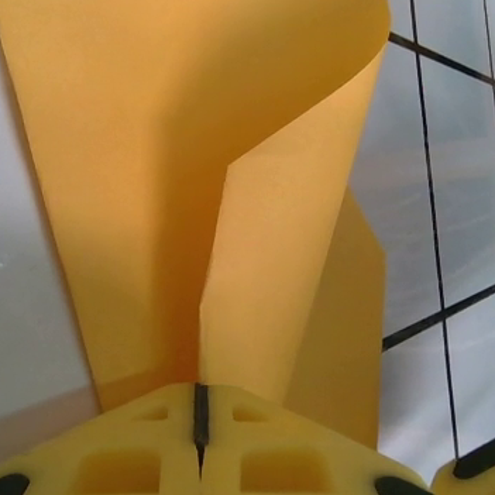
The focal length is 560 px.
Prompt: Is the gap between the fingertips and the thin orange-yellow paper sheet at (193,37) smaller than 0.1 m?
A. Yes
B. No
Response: A.

